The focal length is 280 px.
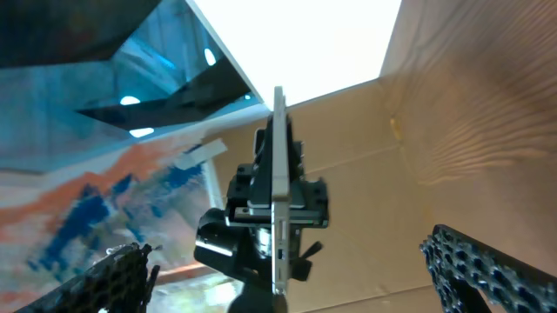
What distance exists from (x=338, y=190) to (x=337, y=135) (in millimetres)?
170

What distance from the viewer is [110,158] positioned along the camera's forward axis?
3.076ft

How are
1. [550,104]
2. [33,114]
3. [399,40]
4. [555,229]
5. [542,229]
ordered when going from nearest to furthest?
[550,104]
[555,229]
[542,229]
[399,40]
[33,114]

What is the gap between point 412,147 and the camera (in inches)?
28.32

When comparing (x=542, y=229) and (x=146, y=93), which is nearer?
(x=542, y=229)

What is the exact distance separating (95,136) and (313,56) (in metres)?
0.736

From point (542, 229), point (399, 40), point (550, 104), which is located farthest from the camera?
point (399, 40)

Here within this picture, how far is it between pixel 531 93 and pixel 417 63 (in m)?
0.277

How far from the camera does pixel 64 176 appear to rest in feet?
3.092

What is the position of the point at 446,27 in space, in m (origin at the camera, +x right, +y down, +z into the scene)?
(0.253, -0.190, 0.416)

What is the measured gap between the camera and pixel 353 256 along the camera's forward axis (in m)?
0.800

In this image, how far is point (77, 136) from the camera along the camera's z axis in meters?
0.889

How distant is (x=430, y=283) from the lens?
746mm

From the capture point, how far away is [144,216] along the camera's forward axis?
90.3 centimetres

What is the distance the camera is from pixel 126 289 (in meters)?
0.083

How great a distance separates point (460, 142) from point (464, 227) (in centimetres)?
19.4

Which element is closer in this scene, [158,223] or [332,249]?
[332,249]

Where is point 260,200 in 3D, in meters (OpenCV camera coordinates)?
(-0.013, 0.038, 0.240)

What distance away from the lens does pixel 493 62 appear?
0.339 m

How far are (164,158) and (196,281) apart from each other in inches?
15.61

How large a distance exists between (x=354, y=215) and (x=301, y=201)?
2.042ft

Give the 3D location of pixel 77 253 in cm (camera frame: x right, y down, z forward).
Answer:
(-62.2, 31.0, 87.9)

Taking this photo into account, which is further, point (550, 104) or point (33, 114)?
point (33, 114)
